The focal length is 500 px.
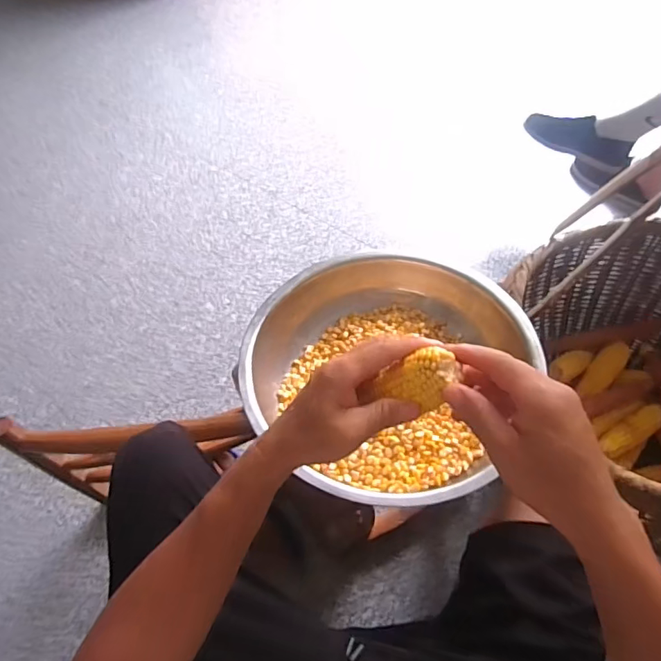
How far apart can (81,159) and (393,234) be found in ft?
3.308

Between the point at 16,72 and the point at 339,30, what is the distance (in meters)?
1.269

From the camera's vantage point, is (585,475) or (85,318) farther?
(85,318)

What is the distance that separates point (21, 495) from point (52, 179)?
37.37 inches

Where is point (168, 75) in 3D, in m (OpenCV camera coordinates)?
(-0.565, -0.888, 1.737)

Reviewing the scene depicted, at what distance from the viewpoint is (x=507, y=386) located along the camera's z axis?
0.345 m

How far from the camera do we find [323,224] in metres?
1.335

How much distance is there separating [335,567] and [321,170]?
3.411 ft

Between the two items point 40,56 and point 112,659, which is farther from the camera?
point 40,56

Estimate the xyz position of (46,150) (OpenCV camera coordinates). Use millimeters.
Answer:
(-904, -574, 1582)

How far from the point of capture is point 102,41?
2.001 m

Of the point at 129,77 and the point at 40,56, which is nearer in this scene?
the point at 129,77

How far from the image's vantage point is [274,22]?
183.1 centimetres

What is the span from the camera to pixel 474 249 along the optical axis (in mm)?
1250

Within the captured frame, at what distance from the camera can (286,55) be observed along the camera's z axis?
1717 millimetres

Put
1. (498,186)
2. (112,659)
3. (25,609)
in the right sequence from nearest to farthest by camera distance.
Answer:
1. (112,659)
2. (25,609)
3. (498,186)

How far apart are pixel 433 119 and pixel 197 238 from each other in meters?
0.794

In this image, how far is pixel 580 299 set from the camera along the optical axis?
991 millimetres

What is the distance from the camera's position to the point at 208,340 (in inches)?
46.35

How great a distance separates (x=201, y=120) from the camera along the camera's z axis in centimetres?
158.5

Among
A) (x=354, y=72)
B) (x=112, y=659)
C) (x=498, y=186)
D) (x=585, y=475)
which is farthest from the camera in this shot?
(x=354, y=72)

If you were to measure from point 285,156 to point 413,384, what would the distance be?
1251mm

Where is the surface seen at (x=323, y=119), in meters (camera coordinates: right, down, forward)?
(-0.023, -0.656, 1.547)
